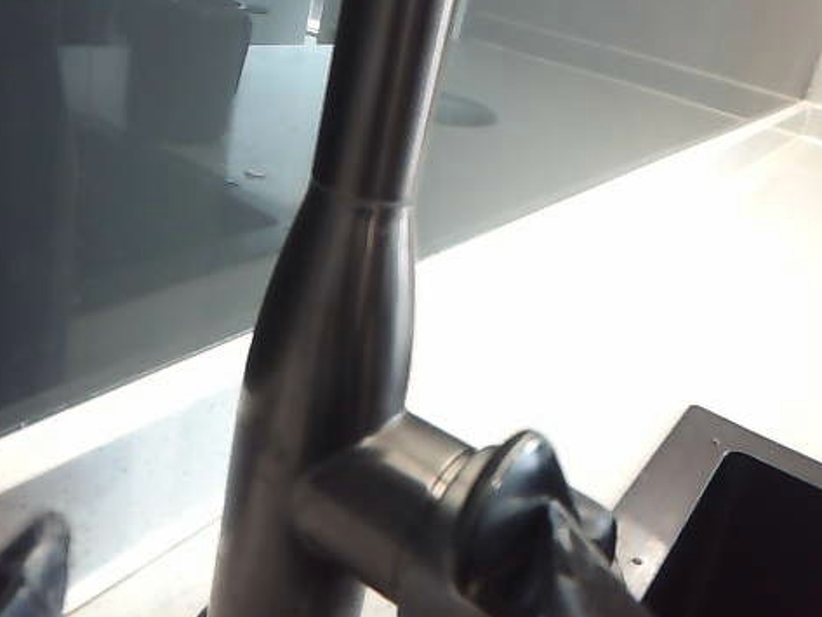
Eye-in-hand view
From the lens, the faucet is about seven inches away.
